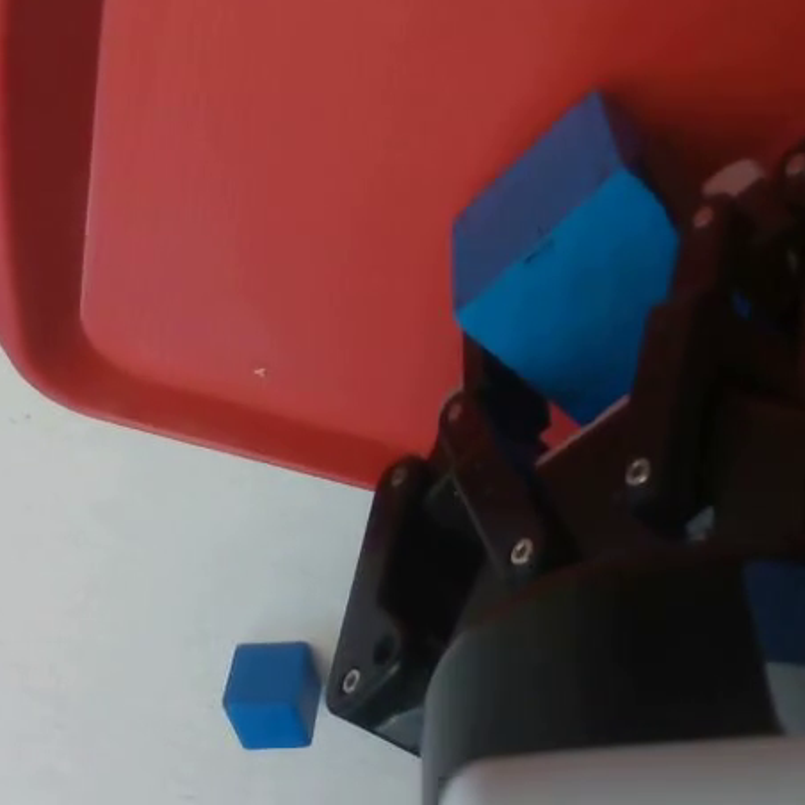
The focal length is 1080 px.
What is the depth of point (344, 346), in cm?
32.9
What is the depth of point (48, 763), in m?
0.501
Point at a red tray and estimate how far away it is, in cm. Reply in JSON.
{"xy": [207, 159], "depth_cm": 29.1}
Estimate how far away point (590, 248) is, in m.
0.223
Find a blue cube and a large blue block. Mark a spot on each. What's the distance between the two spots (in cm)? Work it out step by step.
Blue cube: pixel (273, 681), depth ≈ 41.7 cm
Large blue block: pixel (567, 243), depth ≈ 22.2 cm
Offset across the image ≈ 16.7 cm
Depth offset = 41.7 − 22.2 = 19.5 cm
Straight-line distance = √(offset across the image² + depth offset²) = √(16.7² + 19.5²) = 25.7 cm
